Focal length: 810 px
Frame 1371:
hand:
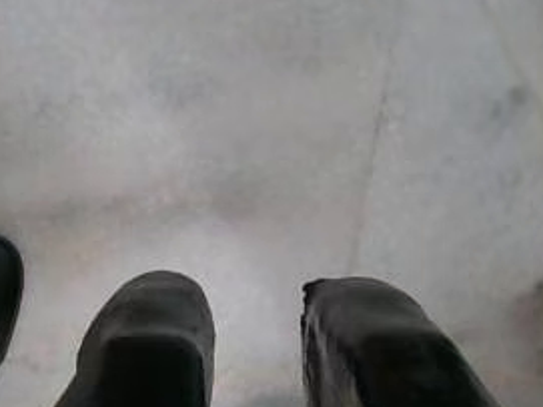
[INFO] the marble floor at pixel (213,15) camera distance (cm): 63.9
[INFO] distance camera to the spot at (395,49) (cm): 67.7
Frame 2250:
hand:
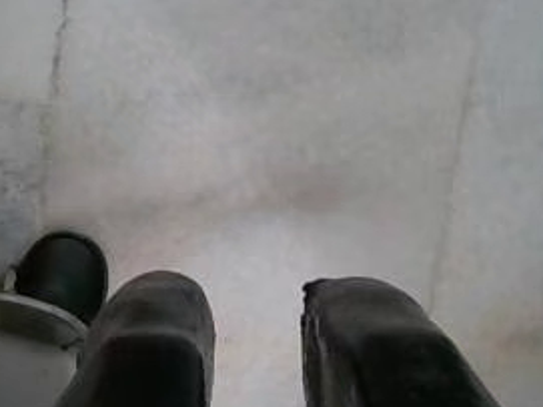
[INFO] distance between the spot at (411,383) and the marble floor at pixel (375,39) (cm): 59.2
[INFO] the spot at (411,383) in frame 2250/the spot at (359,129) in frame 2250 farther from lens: spot at (359,129) in frame 2250
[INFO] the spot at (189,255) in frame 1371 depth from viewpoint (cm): 65.3
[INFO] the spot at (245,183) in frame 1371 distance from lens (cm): 65.8
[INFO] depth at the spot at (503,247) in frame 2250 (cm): 67.4
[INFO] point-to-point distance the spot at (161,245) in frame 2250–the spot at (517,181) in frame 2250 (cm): 29.3
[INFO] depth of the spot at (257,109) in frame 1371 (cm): 65.4
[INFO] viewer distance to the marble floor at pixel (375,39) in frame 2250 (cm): 63.9
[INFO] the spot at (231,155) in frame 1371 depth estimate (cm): 65.3
